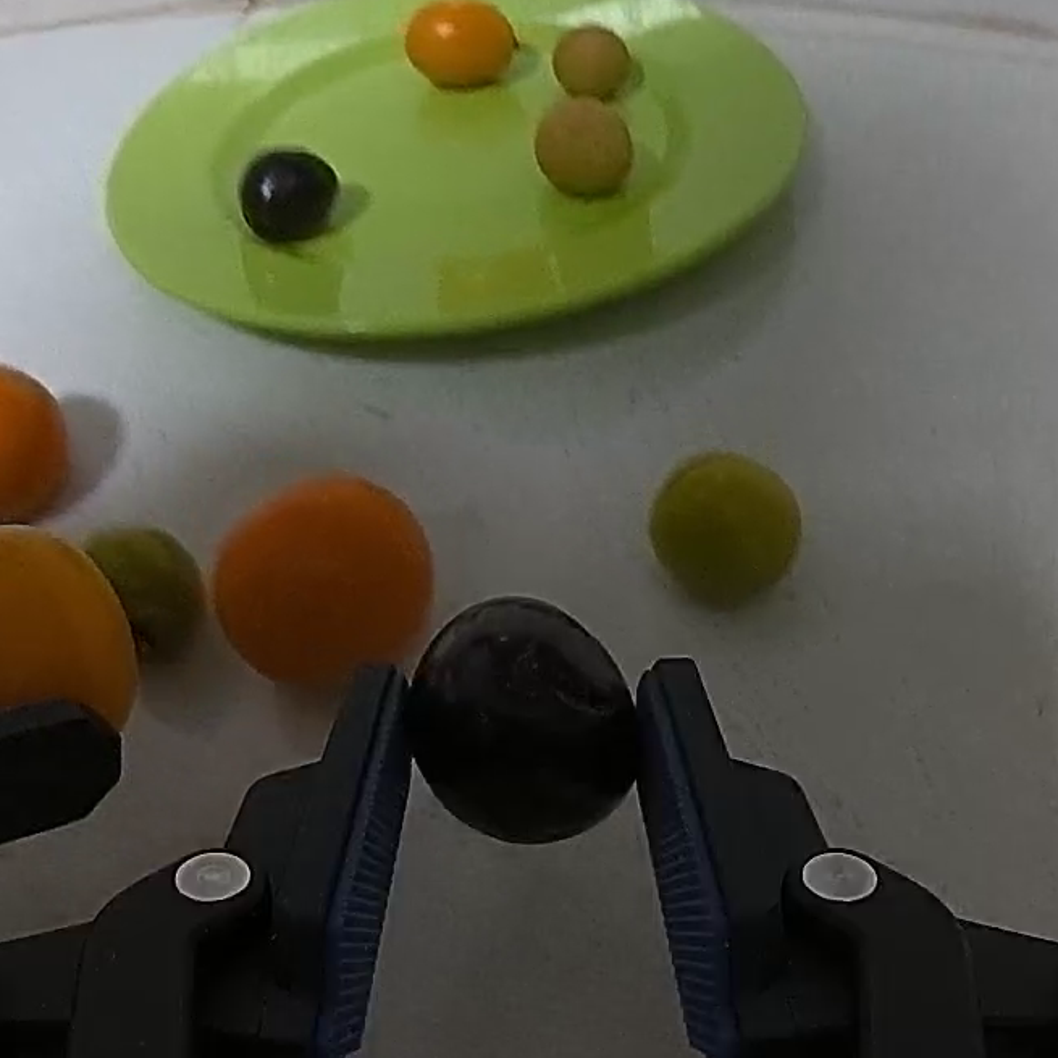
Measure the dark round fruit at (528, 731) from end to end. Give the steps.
True size ≈ 2.9 cm
Edge pixels: (436, 639), (608, 811)
Size in pixels = √((608 - 436)² + (811 - 639)²) = 243 px
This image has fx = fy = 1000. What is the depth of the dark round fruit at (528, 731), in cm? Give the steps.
Distance from the camera = focal length · true size / size in pixels = 1000 · 2.9 / 243 = 11.9 cm
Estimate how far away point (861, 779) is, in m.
0.164
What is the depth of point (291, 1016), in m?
0.067
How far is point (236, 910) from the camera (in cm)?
7.4
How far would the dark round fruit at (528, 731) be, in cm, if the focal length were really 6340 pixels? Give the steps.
Distance from the camera = focal length · true size / size in pixels = 6340 · 2.9 / 243 = 75.7 cm
